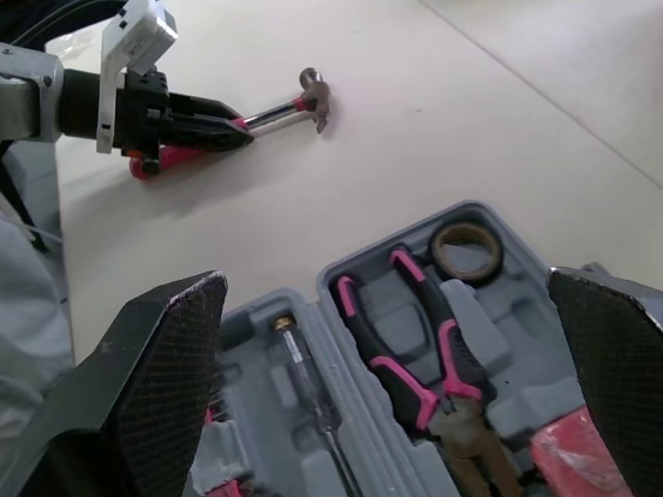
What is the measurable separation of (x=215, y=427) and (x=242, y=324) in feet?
0.20

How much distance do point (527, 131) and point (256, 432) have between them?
0.28 metres

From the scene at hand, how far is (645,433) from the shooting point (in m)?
0.07

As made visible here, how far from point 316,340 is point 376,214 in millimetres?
105

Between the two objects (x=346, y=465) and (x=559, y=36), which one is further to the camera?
(x=559, y=36)

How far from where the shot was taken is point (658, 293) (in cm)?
7.4

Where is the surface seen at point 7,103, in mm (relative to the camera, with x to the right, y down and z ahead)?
(-211, -94, 311)

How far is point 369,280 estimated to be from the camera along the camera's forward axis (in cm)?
28.6

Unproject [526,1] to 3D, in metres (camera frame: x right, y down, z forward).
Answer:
(0.188, -0.238, 0.443)

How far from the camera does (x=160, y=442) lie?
0.225 ft

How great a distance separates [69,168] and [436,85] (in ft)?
1.08

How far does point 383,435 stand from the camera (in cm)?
22.4

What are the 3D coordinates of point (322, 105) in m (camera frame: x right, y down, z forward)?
(-0.008, -0.121, 0.397)

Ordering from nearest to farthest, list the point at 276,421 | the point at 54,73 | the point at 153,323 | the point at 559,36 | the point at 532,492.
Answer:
1. the point at 153,323
2. the point at 532,492
3. the point at 276,421
4. the point at 54,73
5. the point at 559,36

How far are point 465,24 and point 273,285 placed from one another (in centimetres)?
31.7

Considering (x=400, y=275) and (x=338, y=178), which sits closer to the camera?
(x=400, y=275)

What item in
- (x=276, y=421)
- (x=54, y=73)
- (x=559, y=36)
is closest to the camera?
(x=276, y=421)

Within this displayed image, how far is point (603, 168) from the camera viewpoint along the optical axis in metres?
0.31

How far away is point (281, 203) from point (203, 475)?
0.613ft

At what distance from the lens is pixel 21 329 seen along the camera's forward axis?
0.92m

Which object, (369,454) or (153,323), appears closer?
(153,323)

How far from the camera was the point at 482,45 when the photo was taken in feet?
1.36

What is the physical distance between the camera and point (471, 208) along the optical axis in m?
0.29
